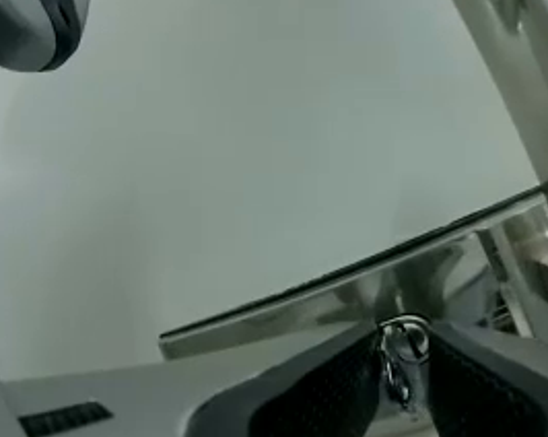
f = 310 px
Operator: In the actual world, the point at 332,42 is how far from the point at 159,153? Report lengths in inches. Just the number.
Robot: 4.5
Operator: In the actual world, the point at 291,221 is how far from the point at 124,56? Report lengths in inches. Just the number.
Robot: 6.6
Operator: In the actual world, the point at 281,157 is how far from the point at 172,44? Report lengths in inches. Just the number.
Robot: 4.3
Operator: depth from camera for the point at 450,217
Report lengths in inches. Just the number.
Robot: 4.6
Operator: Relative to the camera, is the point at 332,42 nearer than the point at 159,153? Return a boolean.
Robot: true
